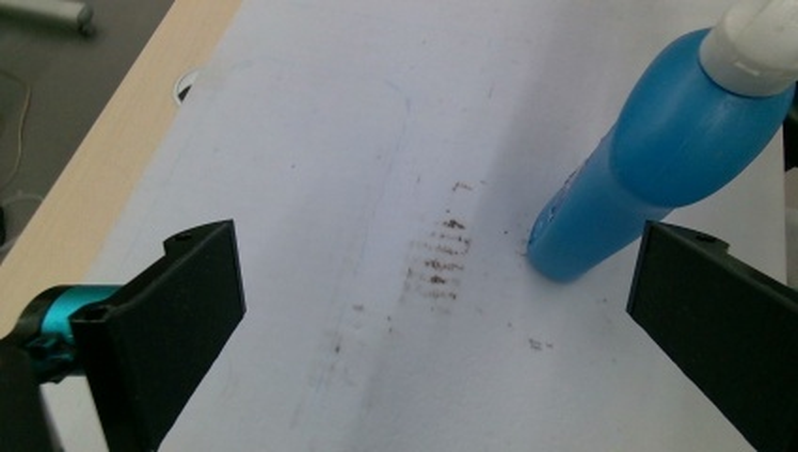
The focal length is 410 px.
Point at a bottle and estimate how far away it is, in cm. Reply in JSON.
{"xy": [710, 98], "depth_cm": 14.6}
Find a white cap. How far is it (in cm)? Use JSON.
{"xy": [750, 46], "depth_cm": 13.2}
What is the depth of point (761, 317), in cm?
6.6
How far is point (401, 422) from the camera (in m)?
0.27
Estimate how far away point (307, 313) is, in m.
0.30
